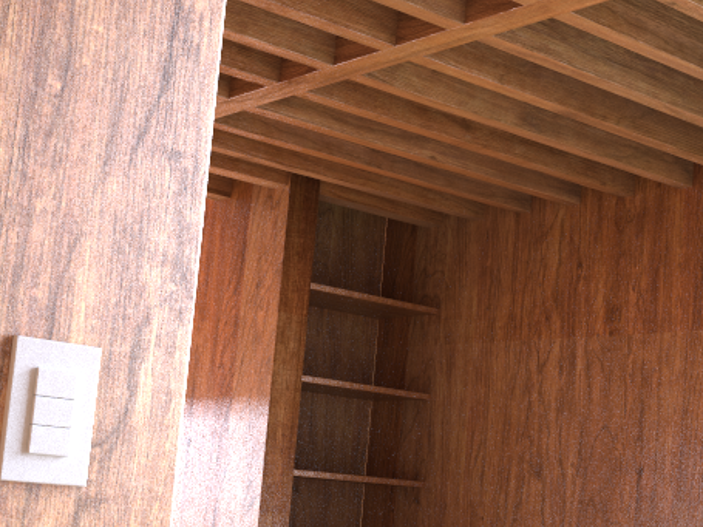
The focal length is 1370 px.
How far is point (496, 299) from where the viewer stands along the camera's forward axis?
571 centimetres

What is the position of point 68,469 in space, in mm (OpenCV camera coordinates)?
(-250, 182, 1221)

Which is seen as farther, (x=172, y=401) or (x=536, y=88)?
(x=536, y=88)

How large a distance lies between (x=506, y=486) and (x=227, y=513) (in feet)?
3.69

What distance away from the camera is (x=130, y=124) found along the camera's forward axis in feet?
4.25

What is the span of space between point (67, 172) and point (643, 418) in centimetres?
401

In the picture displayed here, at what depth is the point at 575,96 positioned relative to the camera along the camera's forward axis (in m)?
4.22

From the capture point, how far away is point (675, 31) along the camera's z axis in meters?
3.66

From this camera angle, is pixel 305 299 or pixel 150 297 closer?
pixel 150 297

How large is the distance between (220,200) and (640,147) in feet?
6.44

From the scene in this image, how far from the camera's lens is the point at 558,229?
5.50 meters

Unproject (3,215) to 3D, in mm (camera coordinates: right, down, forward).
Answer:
(-301, -41, 1212)

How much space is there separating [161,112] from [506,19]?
2.30 metres

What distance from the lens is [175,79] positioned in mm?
1331

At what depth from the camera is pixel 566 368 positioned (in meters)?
5.32

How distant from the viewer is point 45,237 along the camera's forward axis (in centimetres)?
123

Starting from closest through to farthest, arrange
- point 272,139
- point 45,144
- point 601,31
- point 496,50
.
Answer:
point 45,144 → point 601,31 → point 496,50 → point 272,139

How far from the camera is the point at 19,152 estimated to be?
4.02 ft

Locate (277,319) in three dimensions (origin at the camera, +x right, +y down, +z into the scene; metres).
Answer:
(-0.29, 0.22, 5.47)

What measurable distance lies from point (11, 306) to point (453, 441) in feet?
15.3

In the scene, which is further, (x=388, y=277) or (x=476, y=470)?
(x=388, y=277)

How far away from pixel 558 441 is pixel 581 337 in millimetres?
414

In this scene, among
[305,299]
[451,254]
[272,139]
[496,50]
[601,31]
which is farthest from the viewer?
[451,254]
